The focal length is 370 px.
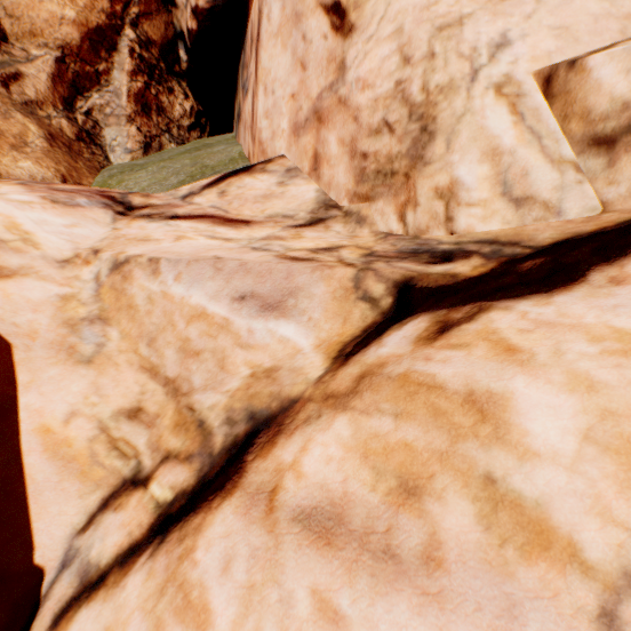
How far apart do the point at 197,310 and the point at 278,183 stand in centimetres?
378

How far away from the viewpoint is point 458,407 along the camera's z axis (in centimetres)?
224

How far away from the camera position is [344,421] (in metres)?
2.61

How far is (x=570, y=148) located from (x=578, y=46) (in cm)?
144

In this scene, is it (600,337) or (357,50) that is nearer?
(600,337)

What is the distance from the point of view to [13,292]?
5.08 meters

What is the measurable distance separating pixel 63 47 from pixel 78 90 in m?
1.10

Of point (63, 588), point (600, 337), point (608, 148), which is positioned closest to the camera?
point (600, 337)

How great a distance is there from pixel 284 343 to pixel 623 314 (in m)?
2.96

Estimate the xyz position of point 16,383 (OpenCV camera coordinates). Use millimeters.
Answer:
(-3341, 778, 4281)

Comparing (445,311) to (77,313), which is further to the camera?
(77,313)

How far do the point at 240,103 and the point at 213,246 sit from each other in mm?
9488

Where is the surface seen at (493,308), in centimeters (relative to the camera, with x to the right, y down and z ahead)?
(148, -6, 295)

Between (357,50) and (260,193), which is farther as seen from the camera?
(260,193)

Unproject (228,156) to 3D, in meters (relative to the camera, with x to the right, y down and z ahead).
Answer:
(-2.63, -4.84, 11.62)

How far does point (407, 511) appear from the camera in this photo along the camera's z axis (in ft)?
6.65

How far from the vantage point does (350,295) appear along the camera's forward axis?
3.96m

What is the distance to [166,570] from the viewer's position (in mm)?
2452

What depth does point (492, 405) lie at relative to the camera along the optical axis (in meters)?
2.18

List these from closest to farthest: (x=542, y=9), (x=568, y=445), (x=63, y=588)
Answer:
(x=568, y=445) < (x=63, y=588) < (x=542, y=9)

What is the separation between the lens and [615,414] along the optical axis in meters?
1.86

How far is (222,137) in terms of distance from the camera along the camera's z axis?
15.4 m

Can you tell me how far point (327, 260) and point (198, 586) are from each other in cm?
336
